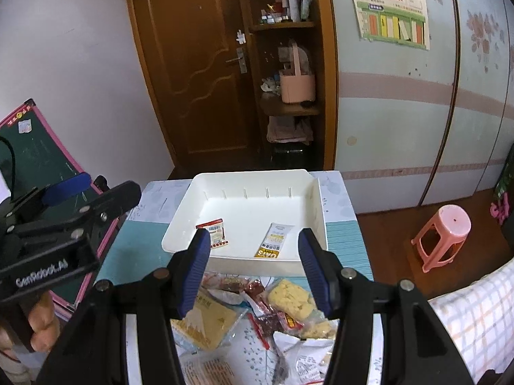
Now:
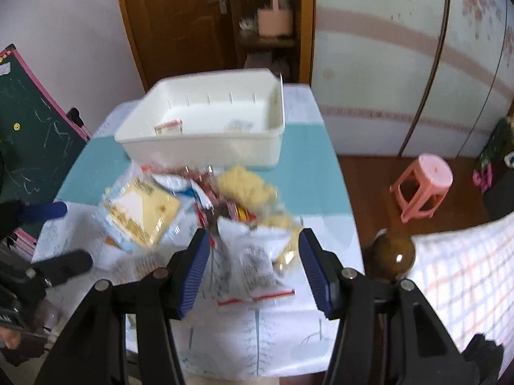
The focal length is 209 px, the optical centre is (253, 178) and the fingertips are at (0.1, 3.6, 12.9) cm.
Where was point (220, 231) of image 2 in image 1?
[276, 341]
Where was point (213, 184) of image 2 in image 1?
[263, 296]
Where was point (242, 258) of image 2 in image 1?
[297, 365]
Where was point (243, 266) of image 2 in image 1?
[298, 370]
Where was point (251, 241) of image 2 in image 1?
[303, 351]
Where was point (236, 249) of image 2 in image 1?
[291, 358]
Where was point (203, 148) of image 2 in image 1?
[253, 265]
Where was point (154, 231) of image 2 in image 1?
[214, 337]
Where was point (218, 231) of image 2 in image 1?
[274, 342]
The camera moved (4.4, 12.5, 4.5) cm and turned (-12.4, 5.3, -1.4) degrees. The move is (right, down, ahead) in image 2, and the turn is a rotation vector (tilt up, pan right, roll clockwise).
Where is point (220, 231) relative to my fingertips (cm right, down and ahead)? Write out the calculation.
Match in image 1: (276, 341)
Lens distortion: too large to triangulate
Depth by eye: about 24.4 cm
Right of the camera: about -4.0 cm
Down from the camera: about 6.4 cm
From the fingertips = (right, down, depth) - fingertips = (-4.0, 6.4, 24.4) - (0.1, 3.6, 12.9) = (-4.1, 2.8, 11.5) cm
Would the fingertips close on that exact spot? no
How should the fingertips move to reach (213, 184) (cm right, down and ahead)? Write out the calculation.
Match in image 1: (263, 296)
Lens distortion: too large to triangulate
Depth by eye: about 31.5 cm
Right of the camera: about -6.2 cm
Down from the camera: about 1.0 cm
From the fingertips = (right, down, depth) - fingertips = (-6.2, 1.0, 31.5) - (0.1, 3.6, 12.9) = (-6.3, -2.6, 18.6) cm
Would the fingertips close on that exact spot? no
